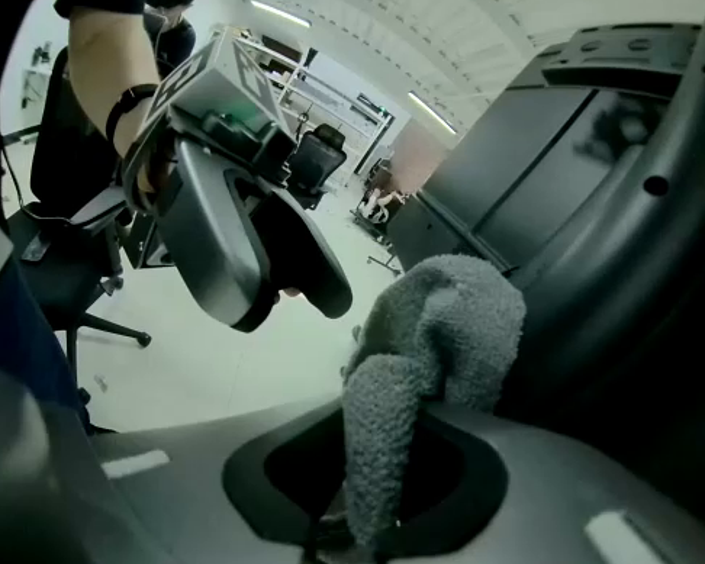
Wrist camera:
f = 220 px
Give me the range from the camera to point x=399, y=450. In mm, please. Just the number.
72

I'm trying to figure out how much farther back point x=235, y=347 is than point x=308, y=415. Any idea, in mm? Just the number.
1041

Let me know whether point x=351, y=163 is farther from the camera than 2400 millimeters. (Y/N)
Y

Depth estimate for point x=470, y=116, please. In mm, please. Just the number.
2990

